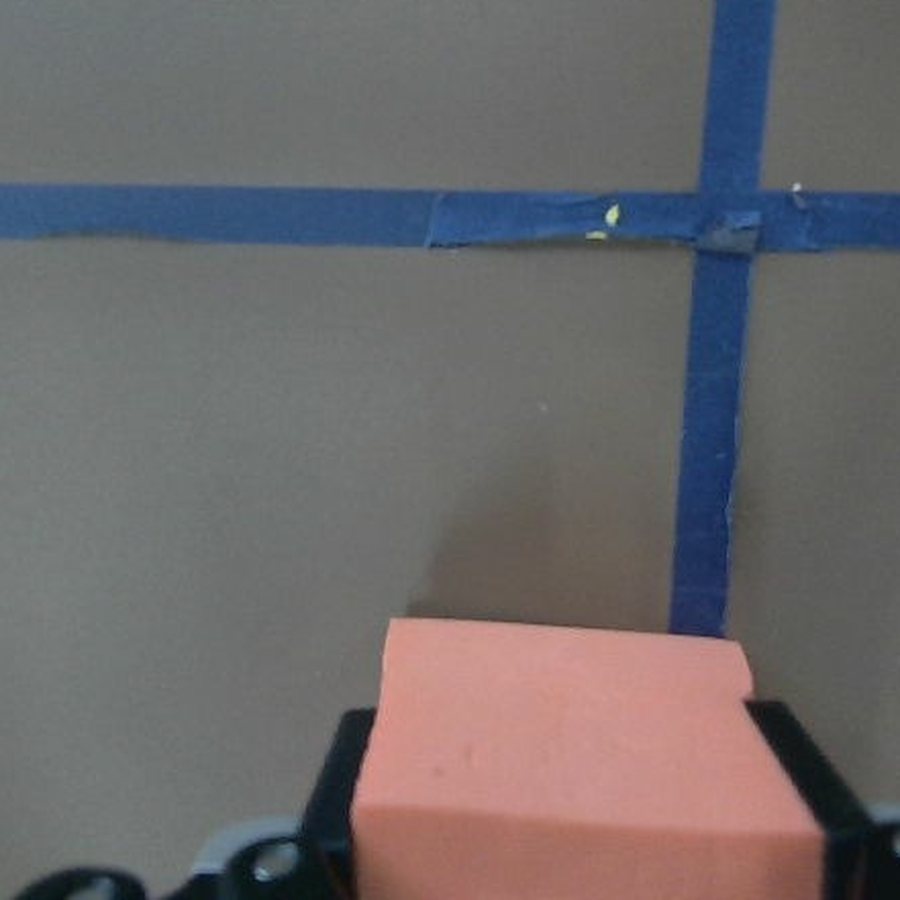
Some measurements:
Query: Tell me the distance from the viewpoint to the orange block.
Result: 130 millimeters.
